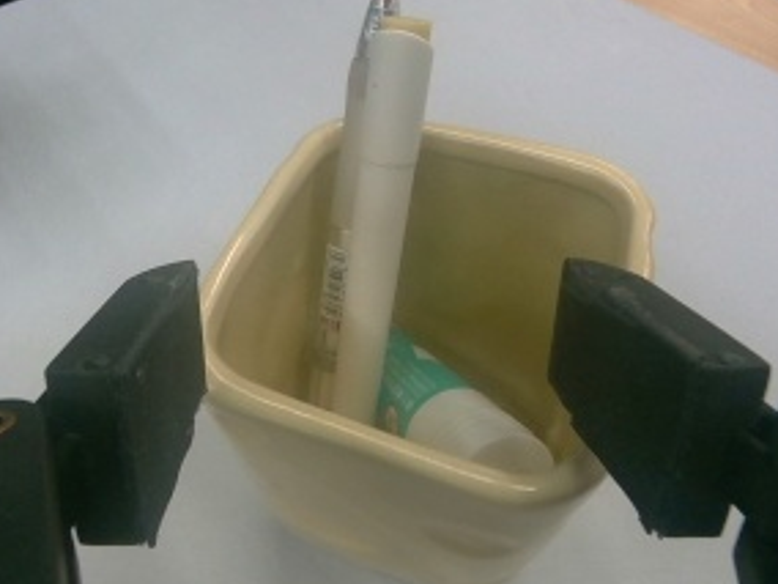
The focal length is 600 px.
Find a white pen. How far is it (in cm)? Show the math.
Pixel: (373, 226)
Endpoints: (351, 215), (403, 221)
Size in pixels = √((403 - 351)² + (221 - 215)²) = 52 px
Real size ≈ 1.3 cm
Depth = focal length × real size / size in pixels = 600 × 1.3 / 52 = 15.0 cm
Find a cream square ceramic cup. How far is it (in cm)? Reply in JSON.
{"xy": [442, 376], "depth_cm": 15.4}
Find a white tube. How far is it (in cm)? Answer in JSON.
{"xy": [450, 412], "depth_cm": 14.0}
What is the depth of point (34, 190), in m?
0.291
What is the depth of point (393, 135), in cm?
13.5
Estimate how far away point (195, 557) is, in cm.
19.4
